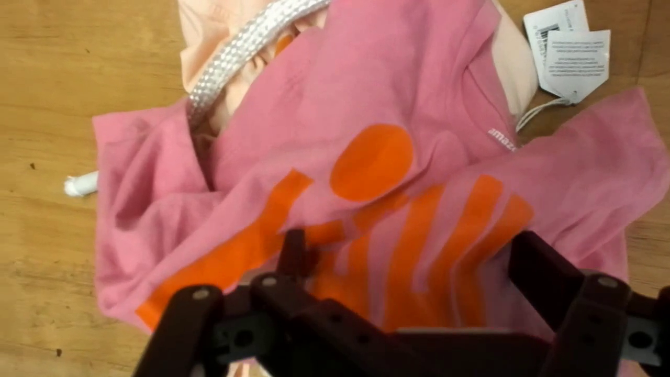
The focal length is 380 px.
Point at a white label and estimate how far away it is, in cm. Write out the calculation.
Pixel: (578, 48)
Edge pixels: (575, 103), (578, 32)
Apparent size = √((578 - 575)² + (103 - 32)²) = 71 px
True size ≈ 3.8 cm
Depth = focal length × true size / apparent size = 380 × 3.8 / 71 = 20.3 cm
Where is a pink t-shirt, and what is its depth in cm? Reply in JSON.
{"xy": [361, 155], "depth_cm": 16.4}
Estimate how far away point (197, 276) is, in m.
0.16
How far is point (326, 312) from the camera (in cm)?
9.3
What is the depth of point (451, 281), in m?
0.14
